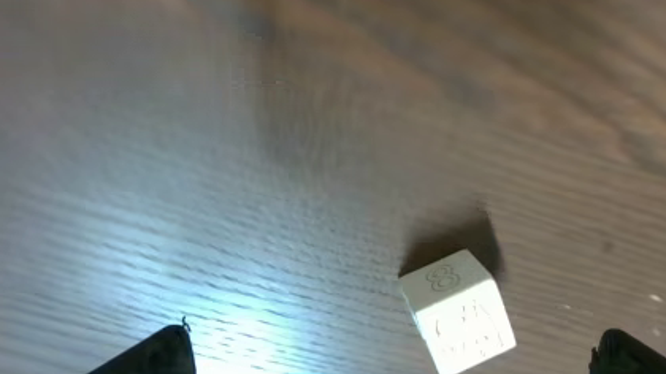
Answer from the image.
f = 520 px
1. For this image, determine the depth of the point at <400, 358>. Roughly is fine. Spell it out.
Twenty-one centimetres.
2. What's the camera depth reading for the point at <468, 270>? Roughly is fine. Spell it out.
Nineteen centimetres.
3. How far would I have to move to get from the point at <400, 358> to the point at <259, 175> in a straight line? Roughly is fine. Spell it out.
Ten centimetres.
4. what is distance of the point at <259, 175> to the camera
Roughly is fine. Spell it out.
Nineteen centimetres.
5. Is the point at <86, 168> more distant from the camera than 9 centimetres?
Yes.
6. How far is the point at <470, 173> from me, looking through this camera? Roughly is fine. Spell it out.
Twenty centimetres.
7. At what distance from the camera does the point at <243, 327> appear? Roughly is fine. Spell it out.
Twenty centimetres.
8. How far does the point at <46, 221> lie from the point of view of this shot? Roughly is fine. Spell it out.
Nineteen centimetres.
